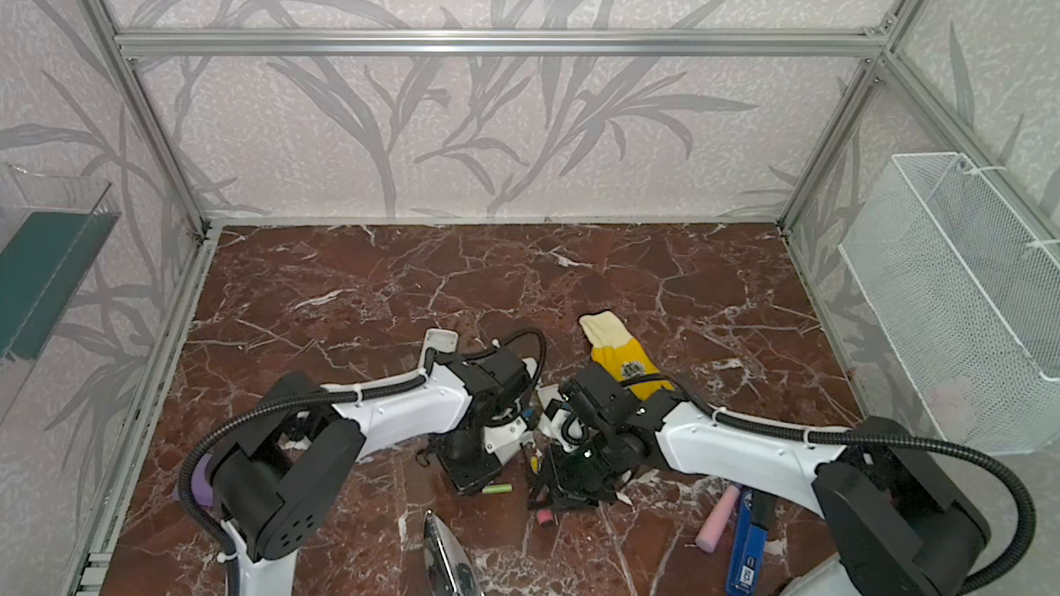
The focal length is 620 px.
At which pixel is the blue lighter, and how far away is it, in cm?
(748, 546), 80.8 cm
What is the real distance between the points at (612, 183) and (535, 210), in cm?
16.3
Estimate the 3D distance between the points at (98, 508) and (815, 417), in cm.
111.5
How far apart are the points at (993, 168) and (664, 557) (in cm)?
65.8
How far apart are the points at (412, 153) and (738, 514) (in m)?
0.807
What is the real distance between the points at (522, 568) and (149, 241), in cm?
84.7
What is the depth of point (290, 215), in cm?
128.5
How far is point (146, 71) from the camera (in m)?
1.023
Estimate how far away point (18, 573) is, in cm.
79.6
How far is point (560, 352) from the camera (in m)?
1.061
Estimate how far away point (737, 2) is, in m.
0.951
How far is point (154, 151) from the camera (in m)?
1.107
